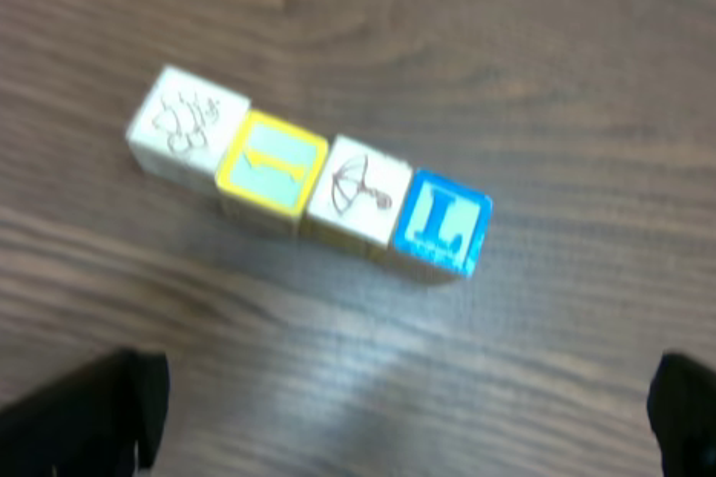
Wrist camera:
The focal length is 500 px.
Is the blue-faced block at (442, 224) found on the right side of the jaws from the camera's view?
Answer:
yes
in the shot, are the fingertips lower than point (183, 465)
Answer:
No.
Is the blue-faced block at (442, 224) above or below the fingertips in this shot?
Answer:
In the shot, the blue-faced block at (442, 224) is above the fingertips.
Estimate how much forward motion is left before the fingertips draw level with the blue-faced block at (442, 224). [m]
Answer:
0.078 meters more.
